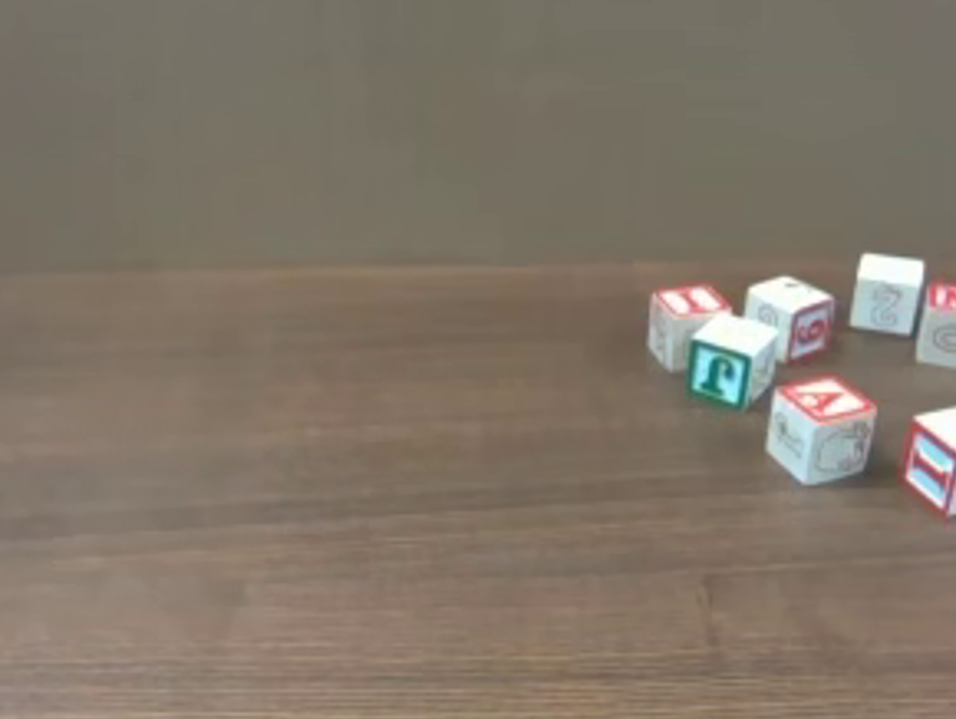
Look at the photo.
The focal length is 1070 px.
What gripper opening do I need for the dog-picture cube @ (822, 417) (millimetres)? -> 39
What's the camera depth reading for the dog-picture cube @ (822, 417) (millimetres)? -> 418
